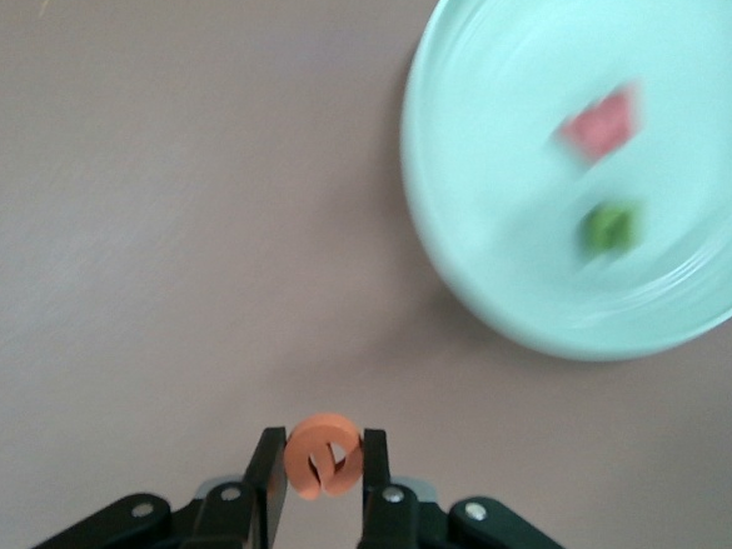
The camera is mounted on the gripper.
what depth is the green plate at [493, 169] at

22.1 centimeters, roughly.

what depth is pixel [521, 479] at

25.6 centimeters, roughly.

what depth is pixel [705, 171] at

23.3 centimeters, roughly.

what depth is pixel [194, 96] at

21.2 centimeters, roughly.

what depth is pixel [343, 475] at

14.8 centimeters, roughly.

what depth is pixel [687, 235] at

23.7 centimeters, roughly.

